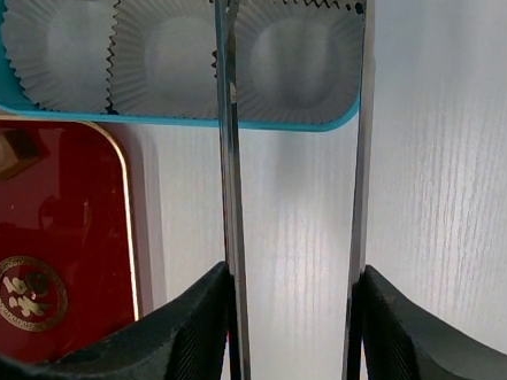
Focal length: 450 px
<question>How long is a straight line from the fingertips to the crimped paper cup at (299, 53)? Roughly is fine. Write numbers in words.</question>
<answer>Fifteen centimetres</answer>
<question>The red tray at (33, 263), left of the hand or right of it?</question>
<answer>Left</answer>
<question>What advance is still needed to bring the fingertips level with the red tray? Roughly is fine. Write numbers in words.</question>
<answer>Eight centimetres</answer>
